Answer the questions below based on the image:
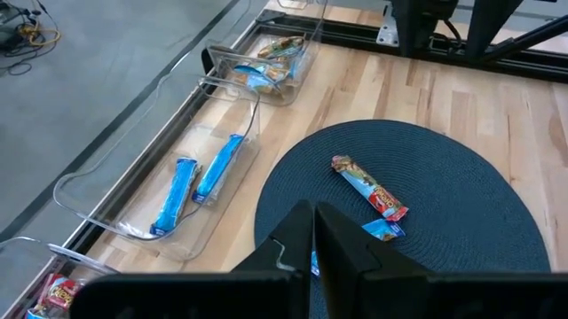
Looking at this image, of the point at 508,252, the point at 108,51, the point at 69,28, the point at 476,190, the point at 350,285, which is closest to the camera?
the point at 350,285

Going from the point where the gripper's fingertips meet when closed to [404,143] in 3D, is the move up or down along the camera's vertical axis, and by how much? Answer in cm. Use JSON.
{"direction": "up", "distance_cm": 4.9}

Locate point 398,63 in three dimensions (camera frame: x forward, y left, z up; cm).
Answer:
(60.6, -23.6, 21.0)

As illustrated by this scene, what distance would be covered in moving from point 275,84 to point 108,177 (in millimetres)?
324

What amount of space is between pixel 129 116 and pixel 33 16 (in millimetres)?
1783

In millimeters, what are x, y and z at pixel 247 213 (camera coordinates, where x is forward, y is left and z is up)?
(415, 57, -75)

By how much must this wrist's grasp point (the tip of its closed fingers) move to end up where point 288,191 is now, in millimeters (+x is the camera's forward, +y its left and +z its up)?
(321, 7, -25)

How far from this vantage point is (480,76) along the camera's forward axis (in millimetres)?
568

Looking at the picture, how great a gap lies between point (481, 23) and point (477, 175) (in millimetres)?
268

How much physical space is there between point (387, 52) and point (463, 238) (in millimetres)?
425

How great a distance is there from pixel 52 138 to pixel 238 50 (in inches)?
68.09

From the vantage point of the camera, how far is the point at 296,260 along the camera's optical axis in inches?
2.45

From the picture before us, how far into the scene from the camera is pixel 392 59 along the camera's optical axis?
0.613 metres

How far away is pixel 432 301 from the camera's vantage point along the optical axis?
1.40 inches

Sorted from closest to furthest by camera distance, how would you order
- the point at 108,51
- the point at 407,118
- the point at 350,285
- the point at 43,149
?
the point at 350,285, the point at 407,118, the point at 43,149, the point at 108,51

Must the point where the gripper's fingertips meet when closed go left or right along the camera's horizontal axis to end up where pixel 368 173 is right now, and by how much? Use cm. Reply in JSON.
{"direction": "right", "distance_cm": 11.7}

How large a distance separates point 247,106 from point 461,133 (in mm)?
383

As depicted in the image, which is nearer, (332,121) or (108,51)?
(332,121)

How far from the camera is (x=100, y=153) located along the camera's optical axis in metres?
1.648

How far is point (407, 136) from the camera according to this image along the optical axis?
0.480 meters

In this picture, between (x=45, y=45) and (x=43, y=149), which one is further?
(x=45, y=45)

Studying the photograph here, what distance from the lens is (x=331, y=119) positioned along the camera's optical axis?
0.520 m

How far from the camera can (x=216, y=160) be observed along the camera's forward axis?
17.55 inches

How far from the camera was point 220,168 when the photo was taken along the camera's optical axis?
0.438 metres

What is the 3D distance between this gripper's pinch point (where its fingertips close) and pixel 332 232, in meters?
0.032

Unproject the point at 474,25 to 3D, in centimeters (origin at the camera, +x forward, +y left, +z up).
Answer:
(24.6, -16.2, 11.9)
